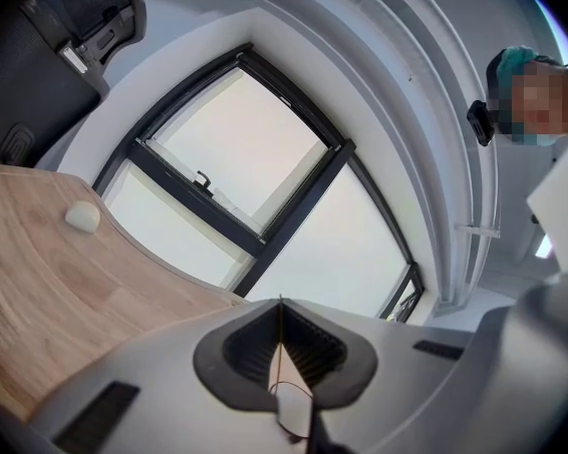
In this picture, how far from the camera is the spot at pixel (352, 275)? Roughly is fine. Tell me briefly. Approximately 1134 mm.
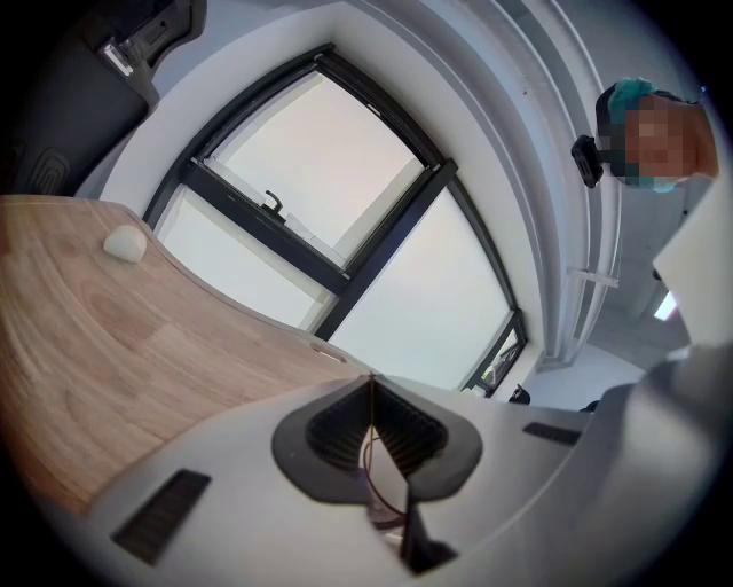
In this picture, how far from the camera is the spot at pixel (433, 299)? Roughly is fine. Tell me briefly. Approximately 1031 mm.
